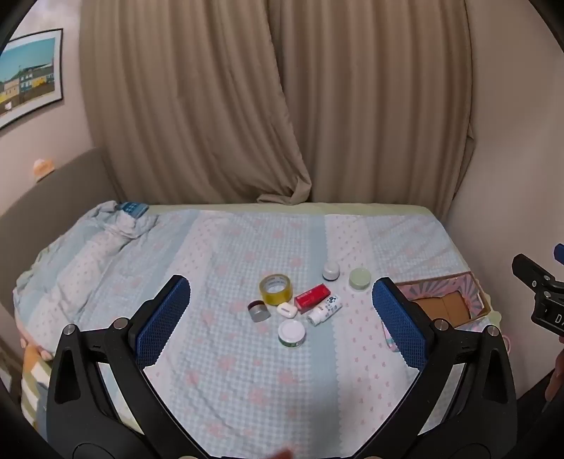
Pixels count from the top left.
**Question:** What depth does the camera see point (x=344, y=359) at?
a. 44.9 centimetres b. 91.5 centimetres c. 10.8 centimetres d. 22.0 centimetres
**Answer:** a. 44.9 centimetres

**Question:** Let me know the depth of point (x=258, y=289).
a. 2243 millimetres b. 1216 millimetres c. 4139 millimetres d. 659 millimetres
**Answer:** d. 659 millimetres

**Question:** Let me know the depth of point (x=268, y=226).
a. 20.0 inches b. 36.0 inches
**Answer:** b. 36.0 inches

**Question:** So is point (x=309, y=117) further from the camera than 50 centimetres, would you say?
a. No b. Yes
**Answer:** b. Yes

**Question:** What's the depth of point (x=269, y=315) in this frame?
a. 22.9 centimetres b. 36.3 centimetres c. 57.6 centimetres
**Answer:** c. 57.6 centimetres

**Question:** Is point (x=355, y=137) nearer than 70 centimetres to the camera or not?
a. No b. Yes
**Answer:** a. No

